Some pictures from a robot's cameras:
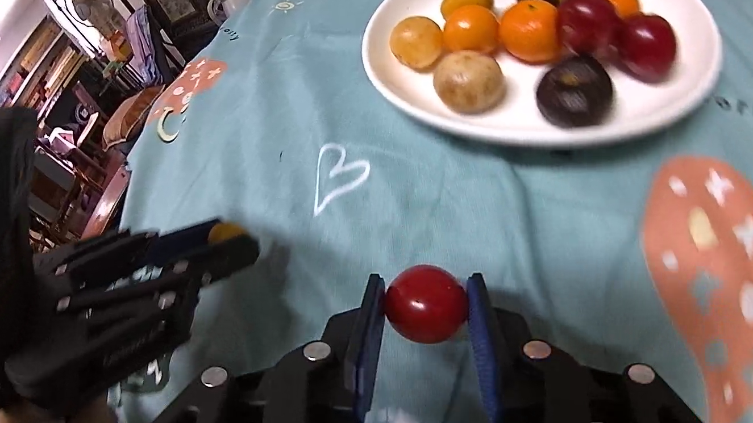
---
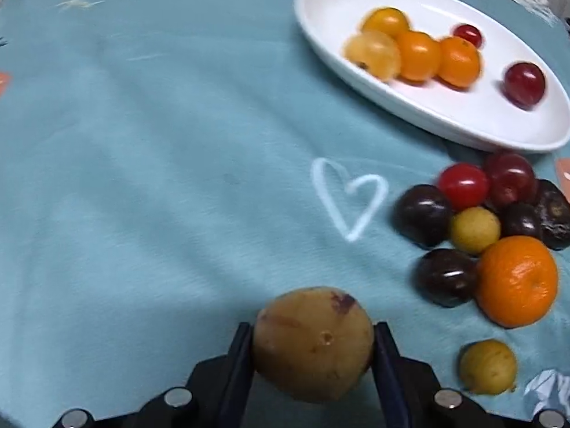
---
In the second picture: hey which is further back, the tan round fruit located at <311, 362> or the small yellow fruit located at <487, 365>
The small yellow fruit.
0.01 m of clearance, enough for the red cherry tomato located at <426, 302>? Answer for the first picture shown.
No.
